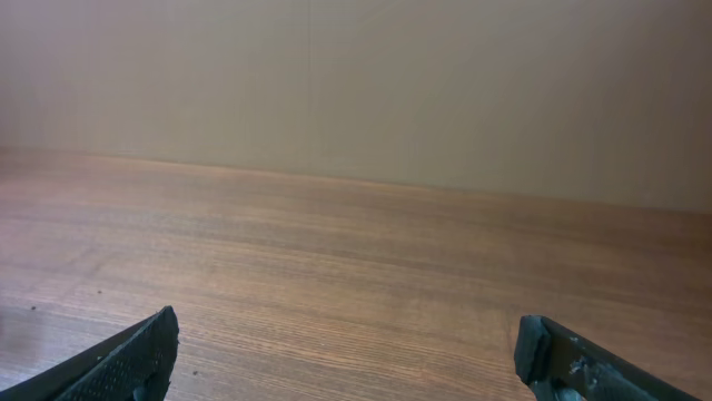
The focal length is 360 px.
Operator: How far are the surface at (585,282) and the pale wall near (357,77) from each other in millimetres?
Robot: 417 millimeters
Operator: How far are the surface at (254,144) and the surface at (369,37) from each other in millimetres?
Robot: 274 millimeters
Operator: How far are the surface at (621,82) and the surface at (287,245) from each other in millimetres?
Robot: 510 millimeters
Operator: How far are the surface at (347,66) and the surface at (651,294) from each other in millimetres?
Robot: 486 millimeters
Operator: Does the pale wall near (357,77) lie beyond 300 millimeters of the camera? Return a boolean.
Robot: true
